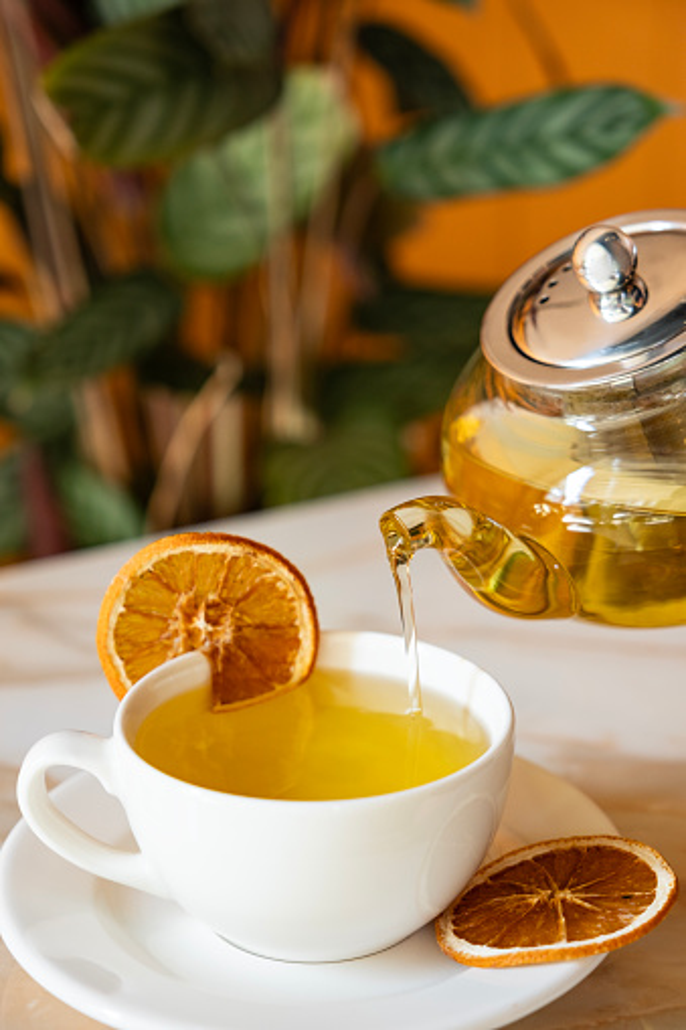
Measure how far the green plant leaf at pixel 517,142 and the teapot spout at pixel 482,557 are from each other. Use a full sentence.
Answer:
The segment joining the green plant leaf at pixel 517,142 and the teapot spout at pixel 482,557 has a length of 529 mm.
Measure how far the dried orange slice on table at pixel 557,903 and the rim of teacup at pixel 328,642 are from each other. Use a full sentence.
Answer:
The segment joining the dried orange slice on table at pixel 557,903 and the rim of teacup at pixel 328,642 has a length of 101 mm.
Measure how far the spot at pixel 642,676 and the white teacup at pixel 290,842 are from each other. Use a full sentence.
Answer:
The segment joining the spot at pixel 642,676 and the white teacup at pixel 290,842 has a length of 228 mm.
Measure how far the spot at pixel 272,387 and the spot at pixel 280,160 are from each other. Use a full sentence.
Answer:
The segment joining the spot at pixel 272,387 and the spot at pixel 280,160 has a length of 150 mm.
